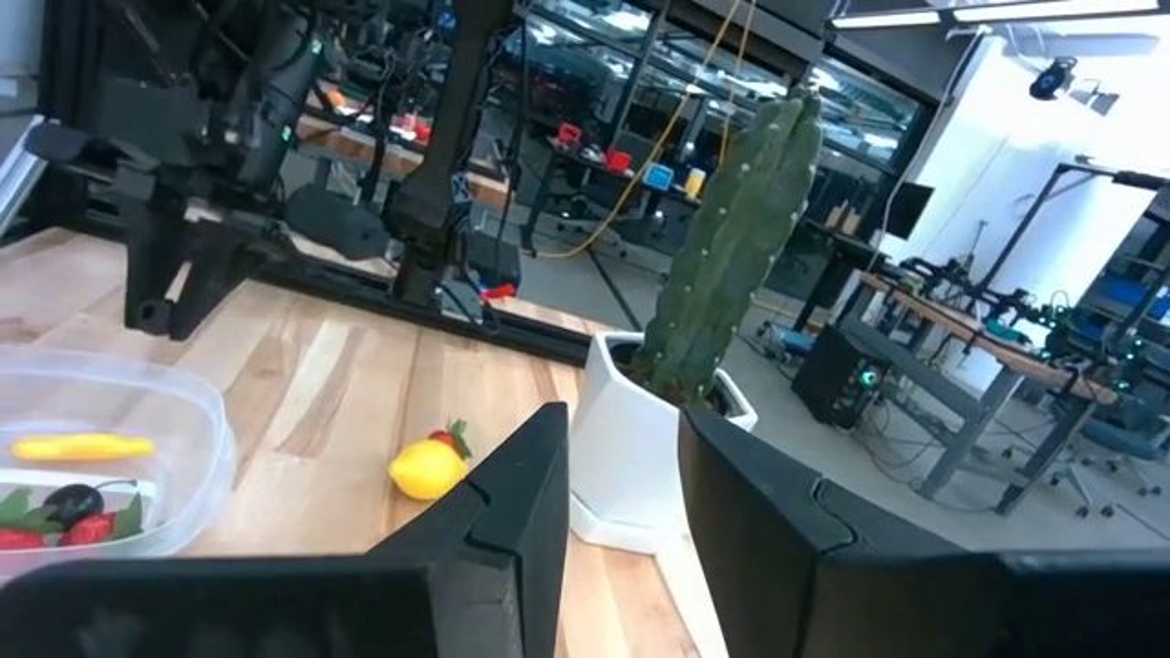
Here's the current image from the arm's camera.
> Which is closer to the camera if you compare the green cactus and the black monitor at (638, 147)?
The green cactus is closest.
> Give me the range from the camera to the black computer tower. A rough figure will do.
Maybe 348 cm.
